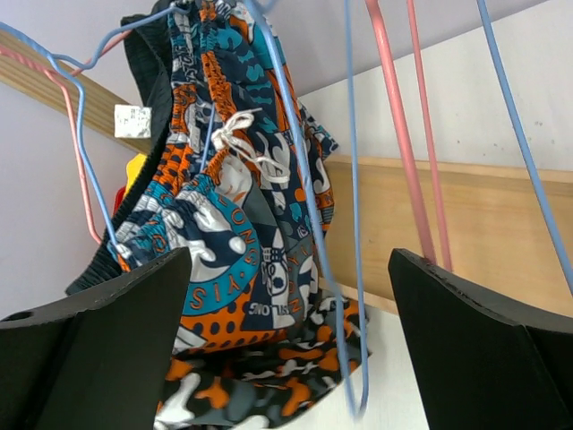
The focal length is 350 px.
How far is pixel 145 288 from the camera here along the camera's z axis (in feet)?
0.33

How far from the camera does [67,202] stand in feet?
2.74

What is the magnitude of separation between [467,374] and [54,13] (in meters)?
0.85

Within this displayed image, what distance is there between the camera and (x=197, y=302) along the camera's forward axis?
0.28 meters

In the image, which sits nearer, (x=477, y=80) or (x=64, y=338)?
(x=64, y=338)

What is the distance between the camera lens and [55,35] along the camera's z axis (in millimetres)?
701

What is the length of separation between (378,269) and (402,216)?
0.308 ft

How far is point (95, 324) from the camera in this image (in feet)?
0.25

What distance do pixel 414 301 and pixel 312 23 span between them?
0.65 meters

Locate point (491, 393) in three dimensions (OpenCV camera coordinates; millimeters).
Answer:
(48, 46, 81)

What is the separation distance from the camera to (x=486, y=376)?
0.271 ft

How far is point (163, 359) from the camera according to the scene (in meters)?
0.11

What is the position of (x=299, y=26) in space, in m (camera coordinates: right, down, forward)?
(0.015, -0.335, 0.664)

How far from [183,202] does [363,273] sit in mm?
341

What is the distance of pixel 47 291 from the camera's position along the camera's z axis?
2.484ft

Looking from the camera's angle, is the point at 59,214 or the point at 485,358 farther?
the point at 59,214

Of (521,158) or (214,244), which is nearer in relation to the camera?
(214,244)
